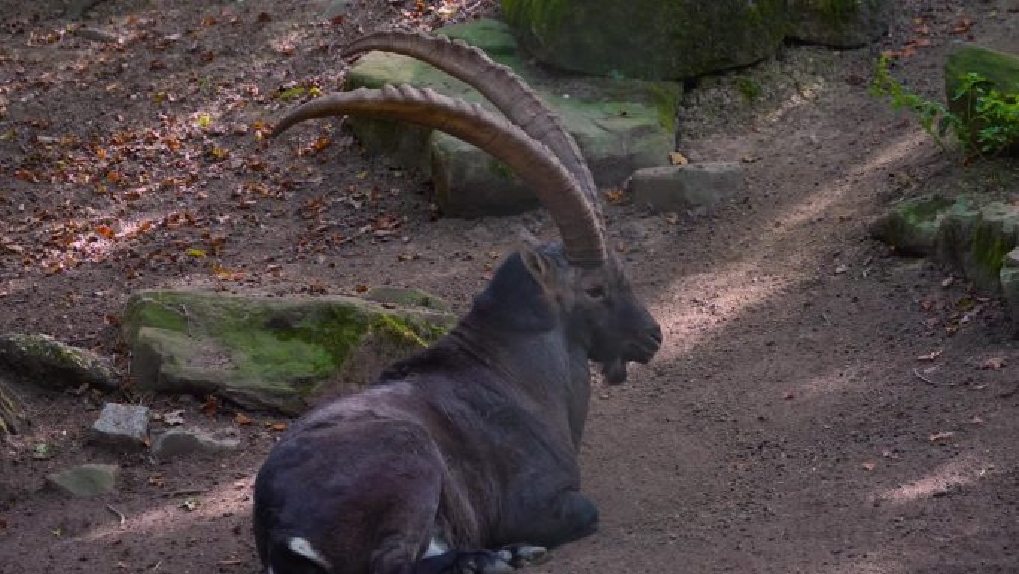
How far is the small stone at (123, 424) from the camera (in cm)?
1809.4
